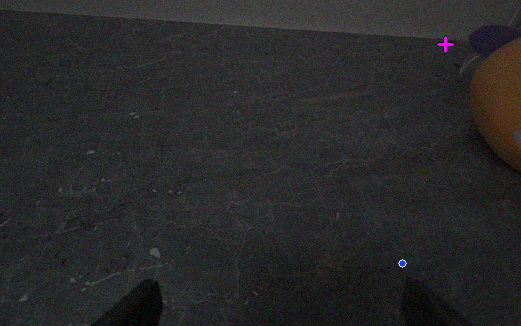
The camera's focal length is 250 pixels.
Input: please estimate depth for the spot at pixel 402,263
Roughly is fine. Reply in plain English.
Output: The camera is 16 centimetres from the spot at pixel 402,263.
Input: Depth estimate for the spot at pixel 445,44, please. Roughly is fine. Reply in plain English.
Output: It's 33 centimetres away.
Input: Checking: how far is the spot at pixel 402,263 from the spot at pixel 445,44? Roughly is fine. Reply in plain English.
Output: The distance is about 33 centimetres.
